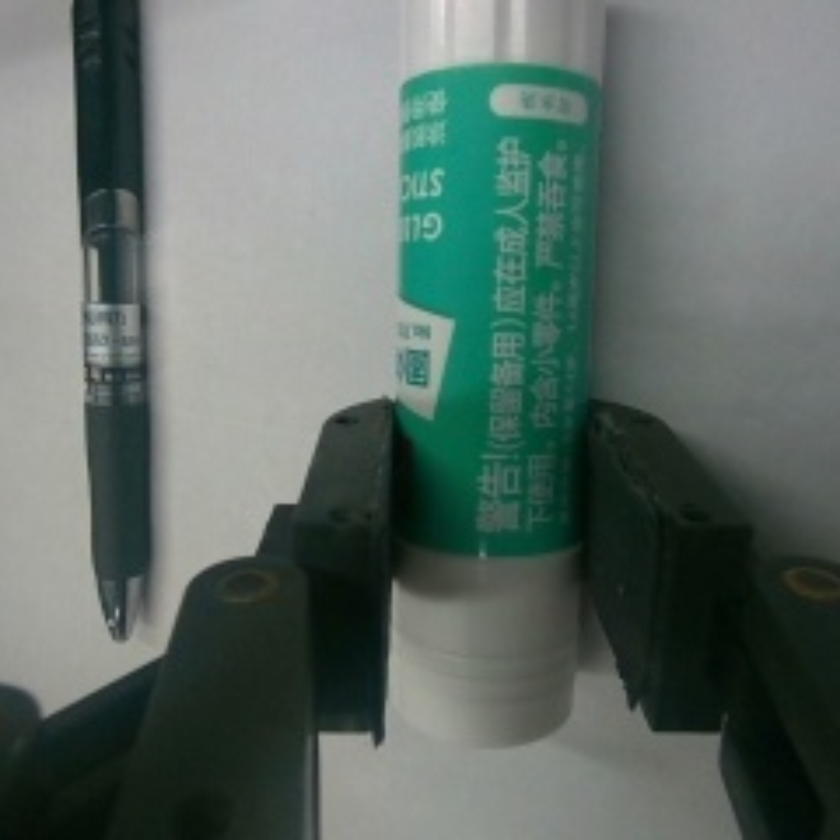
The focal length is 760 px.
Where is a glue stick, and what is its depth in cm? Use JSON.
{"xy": [502, 57], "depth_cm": 7.5}
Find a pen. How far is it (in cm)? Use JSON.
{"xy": [110, 442], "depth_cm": 15.9}
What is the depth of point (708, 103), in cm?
9.3
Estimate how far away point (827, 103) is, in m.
0.09
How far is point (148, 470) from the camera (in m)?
0.17
